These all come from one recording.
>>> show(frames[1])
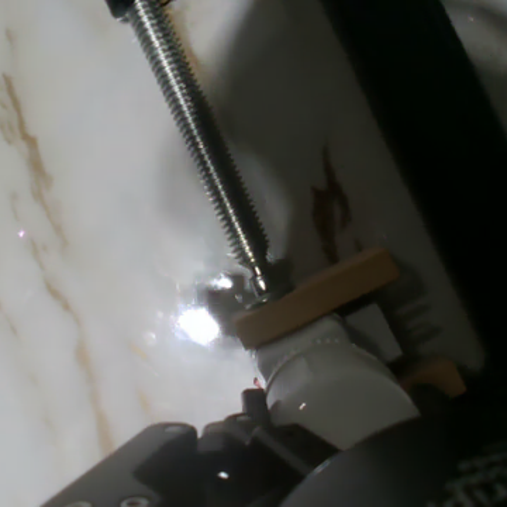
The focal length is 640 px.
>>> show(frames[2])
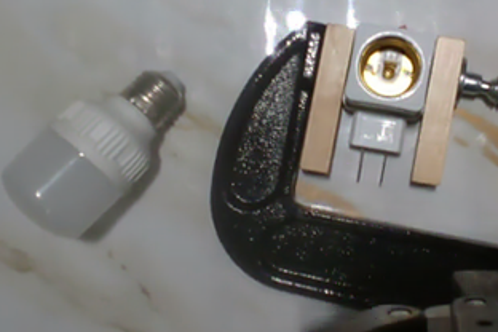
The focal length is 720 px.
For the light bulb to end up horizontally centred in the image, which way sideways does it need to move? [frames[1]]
left
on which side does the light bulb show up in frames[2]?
left
